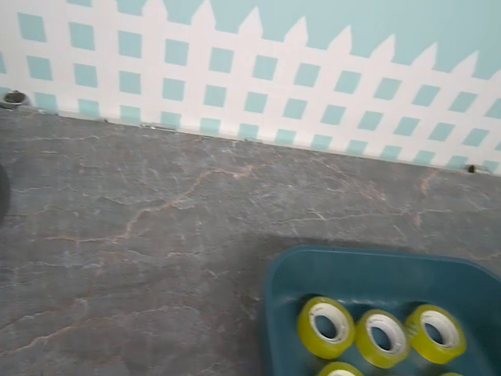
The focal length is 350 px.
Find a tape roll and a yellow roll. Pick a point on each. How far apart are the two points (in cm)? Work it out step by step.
Tape roll: at (326, 346), depth ≈ 30.7 cm
Yellow roll: at (440, 352), depth ≈ 32.5 cm
Gap in the image plane ≈ 11.4 cm
Depth gap = 32.5 - 30.7 = 1.8 cm
Total distance = √(gap in the image plane² + depth gap²) = √(11.4² + 1.8²) = 11.5 cm
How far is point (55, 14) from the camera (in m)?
0.423
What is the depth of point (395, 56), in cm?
46.3
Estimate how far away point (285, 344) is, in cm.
31.8
